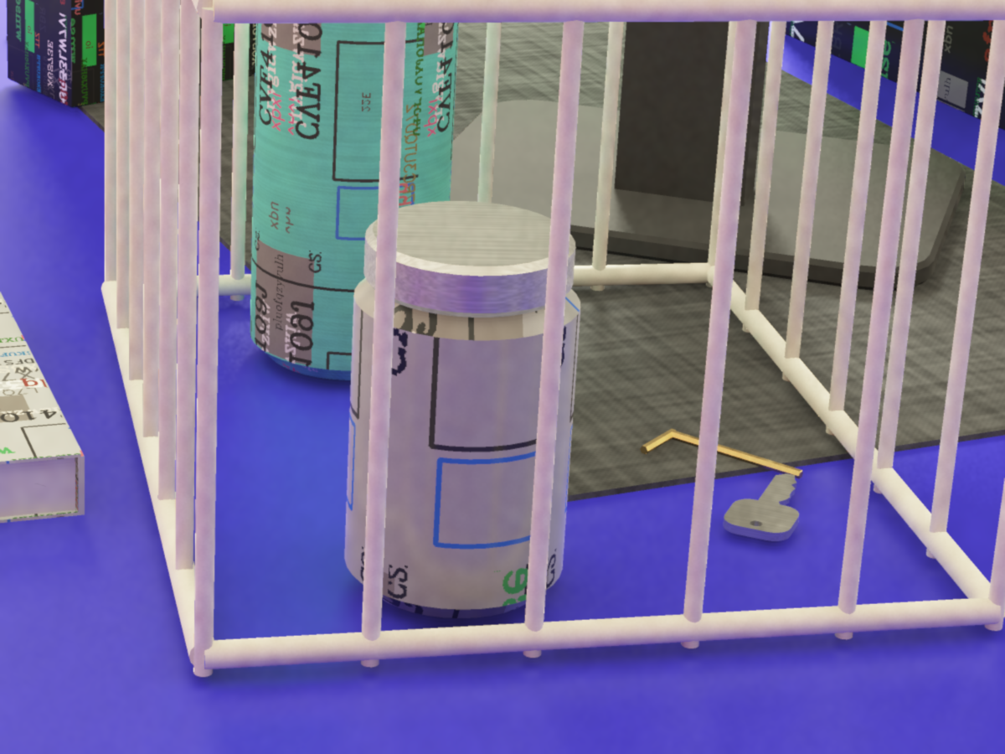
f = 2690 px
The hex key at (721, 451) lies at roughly 89.9 centimetres from the camera.
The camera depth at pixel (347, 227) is 91.5 centimetres.
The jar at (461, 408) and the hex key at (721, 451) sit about 17.3 centimetres from each other.
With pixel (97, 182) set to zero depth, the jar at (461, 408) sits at -38.7 centimetres.
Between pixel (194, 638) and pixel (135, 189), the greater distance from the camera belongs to pixel (135, 189).
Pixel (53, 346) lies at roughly 96.3 centimetres from the camera.
